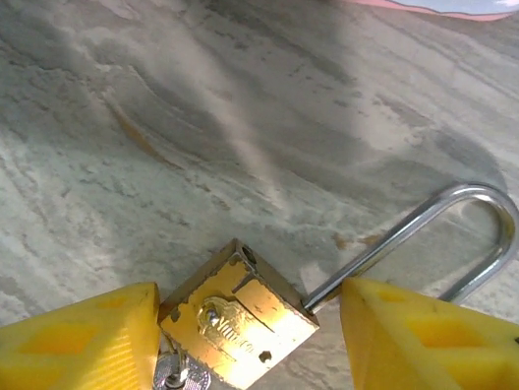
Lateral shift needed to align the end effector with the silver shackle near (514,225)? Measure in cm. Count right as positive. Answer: 6.4
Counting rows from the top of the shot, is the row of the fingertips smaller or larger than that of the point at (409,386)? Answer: smaller
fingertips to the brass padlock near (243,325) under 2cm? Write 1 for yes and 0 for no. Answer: 1
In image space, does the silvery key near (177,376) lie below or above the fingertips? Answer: below
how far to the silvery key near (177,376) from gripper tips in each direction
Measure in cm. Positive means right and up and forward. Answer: [-2.0, -2.6, -0.2]
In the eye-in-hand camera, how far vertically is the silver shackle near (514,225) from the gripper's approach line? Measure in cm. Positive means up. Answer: 1.7
